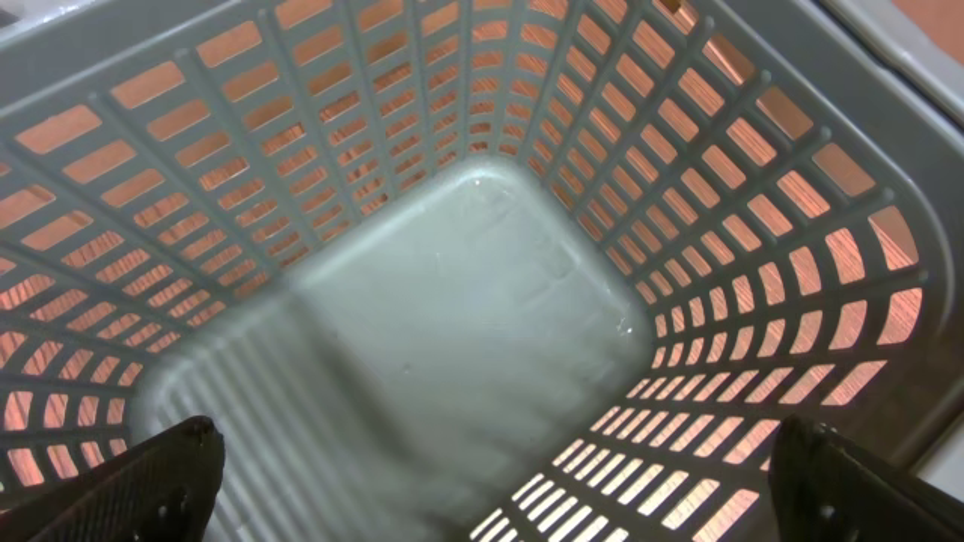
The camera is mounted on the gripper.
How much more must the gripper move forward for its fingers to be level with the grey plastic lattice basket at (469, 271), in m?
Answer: 0.288 m.
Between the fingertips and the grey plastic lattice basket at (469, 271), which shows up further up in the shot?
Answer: The grey plastic lattice basket at (469, 271).
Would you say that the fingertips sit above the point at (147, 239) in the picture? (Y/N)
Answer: N.
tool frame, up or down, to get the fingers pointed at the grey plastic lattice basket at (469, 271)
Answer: Down.
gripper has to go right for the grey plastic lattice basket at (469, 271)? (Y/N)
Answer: N.
